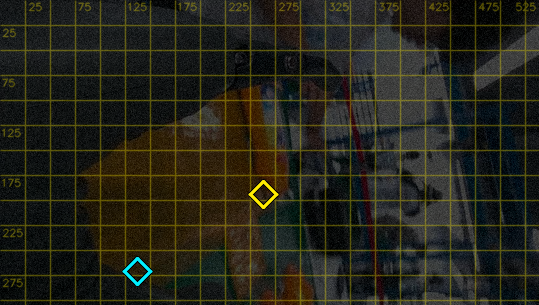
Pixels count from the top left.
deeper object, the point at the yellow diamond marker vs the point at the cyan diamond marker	point at the yellow diamond marker
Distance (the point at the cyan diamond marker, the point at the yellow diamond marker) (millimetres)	348
